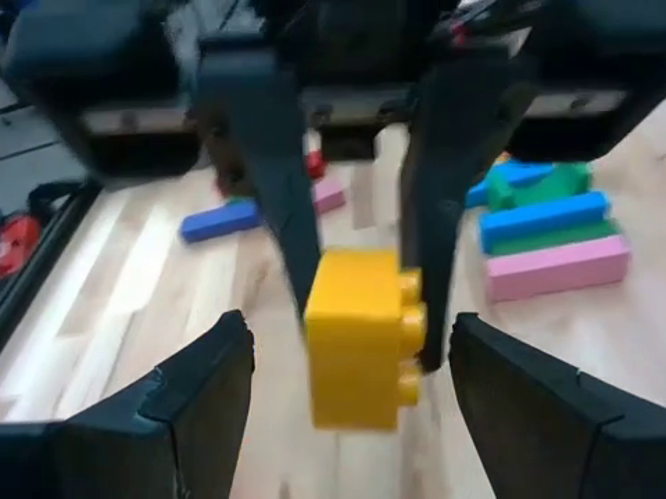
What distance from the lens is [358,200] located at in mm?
388

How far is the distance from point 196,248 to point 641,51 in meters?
0.35

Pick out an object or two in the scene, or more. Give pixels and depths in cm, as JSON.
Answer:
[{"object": "block", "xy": [365, 337], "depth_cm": 8.9}]

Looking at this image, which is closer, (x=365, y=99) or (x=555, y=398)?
(x=555, y=398)

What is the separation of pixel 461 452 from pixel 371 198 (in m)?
0.22

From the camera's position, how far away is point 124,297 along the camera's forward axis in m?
0.38

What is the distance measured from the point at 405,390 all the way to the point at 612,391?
37 mm

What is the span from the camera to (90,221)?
0.49 m

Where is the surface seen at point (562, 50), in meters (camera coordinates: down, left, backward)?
(-0.059, -0.067, -0.135)

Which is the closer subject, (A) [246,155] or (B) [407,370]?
(B) [407,370]

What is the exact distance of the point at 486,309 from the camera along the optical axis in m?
0.28

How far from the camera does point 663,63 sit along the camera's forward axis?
0.421ft

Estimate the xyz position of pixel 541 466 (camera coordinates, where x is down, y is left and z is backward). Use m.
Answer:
(0.034, -0.032, -0.071)

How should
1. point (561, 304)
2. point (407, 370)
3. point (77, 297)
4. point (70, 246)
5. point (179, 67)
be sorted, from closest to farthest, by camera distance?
1. point (407, 370)
2. point (179, 67)
3. point (561, 304)
4. point (77, 297)
5. point (70, 246)

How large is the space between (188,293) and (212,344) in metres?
0.30

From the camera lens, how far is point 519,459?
0.08 m

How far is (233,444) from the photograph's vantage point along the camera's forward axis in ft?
0.28

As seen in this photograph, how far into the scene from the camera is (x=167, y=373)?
0.234ft
